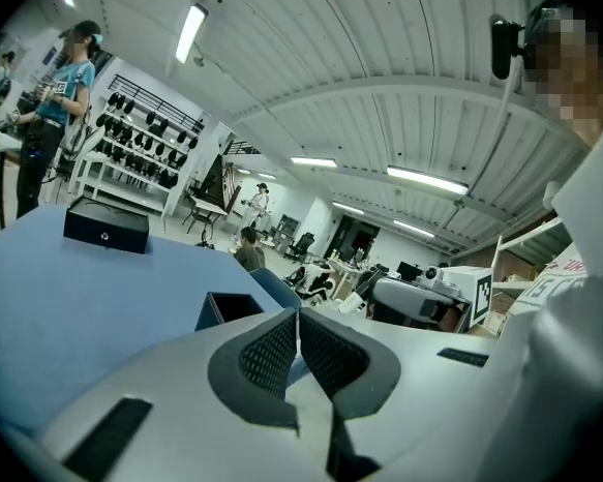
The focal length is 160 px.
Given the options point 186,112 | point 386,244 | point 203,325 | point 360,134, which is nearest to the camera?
point 203,325

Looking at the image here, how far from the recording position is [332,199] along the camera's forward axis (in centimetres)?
470.7

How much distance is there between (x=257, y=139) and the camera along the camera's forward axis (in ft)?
12.025

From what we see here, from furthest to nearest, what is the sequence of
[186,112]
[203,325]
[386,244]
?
1. [386,244]
2. [186,112]
3. [203,325]

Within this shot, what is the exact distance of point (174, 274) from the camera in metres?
0.367

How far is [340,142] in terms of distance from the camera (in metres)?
2.592

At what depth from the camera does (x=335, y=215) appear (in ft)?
15.559

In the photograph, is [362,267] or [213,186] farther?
[213,186]

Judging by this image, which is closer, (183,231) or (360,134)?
(360,134)

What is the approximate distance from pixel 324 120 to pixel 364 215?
308.7 cm

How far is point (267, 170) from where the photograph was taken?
4686 millimetres

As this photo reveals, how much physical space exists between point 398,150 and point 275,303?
2782 mm

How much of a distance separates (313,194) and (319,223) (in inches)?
36.34

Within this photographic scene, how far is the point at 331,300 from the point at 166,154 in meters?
4.319

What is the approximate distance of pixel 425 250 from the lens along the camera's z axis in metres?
4.170

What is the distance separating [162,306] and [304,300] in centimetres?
251.9

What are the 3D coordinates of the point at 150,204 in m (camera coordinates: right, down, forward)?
(-3.069, -0.715, 2.343)

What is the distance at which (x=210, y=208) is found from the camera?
2663mm

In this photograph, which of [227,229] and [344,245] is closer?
[227,229]

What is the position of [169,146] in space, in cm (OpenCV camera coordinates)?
(-247.3, -175.6, 206.3)

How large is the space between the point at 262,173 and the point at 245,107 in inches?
91.87

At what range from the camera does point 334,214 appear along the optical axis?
473.5cm

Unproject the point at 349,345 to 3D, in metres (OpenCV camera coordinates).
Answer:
(0.021, 0.046, 0.061)
